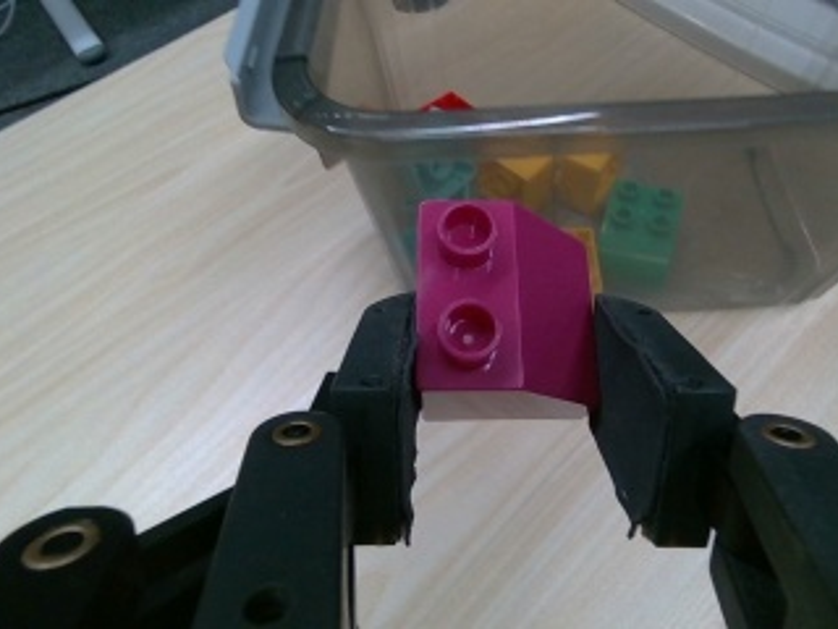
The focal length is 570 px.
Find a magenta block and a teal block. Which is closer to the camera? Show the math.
Magenta block: at (501, 286), depth: about 8.8 cm
Teal block: at (637, 237), depth: about 19.9 cm
Comparison: 8.8 < 19.9
Closer to the camera: magenta block
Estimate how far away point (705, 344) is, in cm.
25.1
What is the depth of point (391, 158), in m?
0.148
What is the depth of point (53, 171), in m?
0.331
